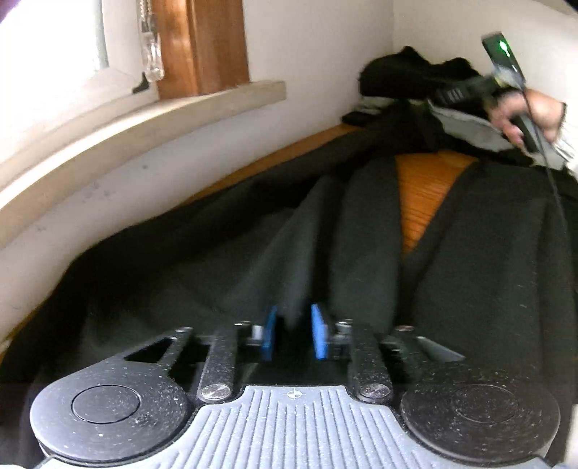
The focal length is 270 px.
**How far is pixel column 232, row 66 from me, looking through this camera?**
27.0 cm

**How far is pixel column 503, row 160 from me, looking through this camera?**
38.6 cm

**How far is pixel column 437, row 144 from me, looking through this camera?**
41.3 cm

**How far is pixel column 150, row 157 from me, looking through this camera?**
25.0 cm

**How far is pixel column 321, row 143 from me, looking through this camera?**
44.6 cm

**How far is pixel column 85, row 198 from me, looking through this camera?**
20.2 cm

